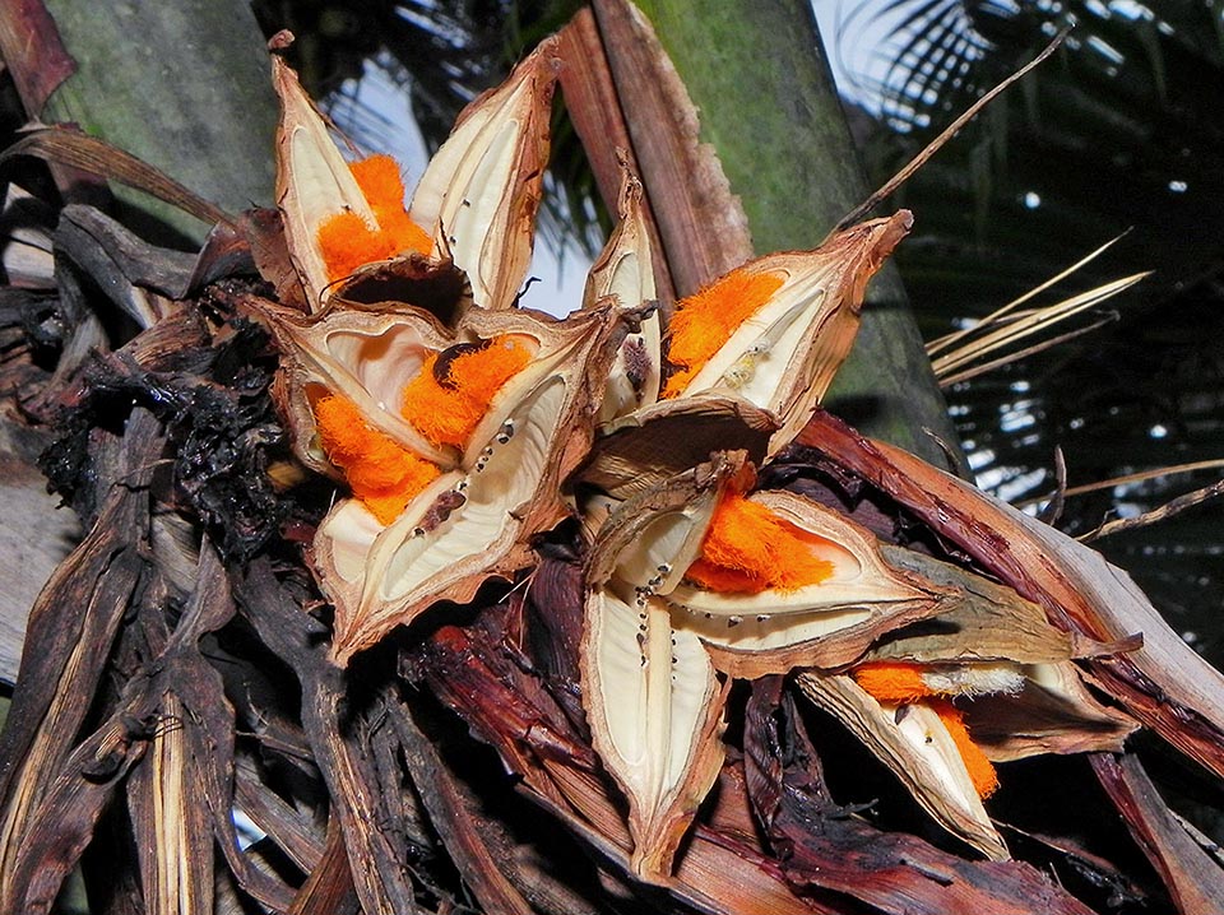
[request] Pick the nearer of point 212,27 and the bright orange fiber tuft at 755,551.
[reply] the bright orange fiber tuft at 755,551
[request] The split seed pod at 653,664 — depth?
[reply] 389 millimeters
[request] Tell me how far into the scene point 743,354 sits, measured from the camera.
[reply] 422 millimeters
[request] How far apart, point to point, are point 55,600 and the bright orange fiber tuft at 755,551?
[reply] 160 millimeters
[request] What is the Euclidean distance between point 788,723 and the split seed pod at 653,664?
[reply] 33 millimeters
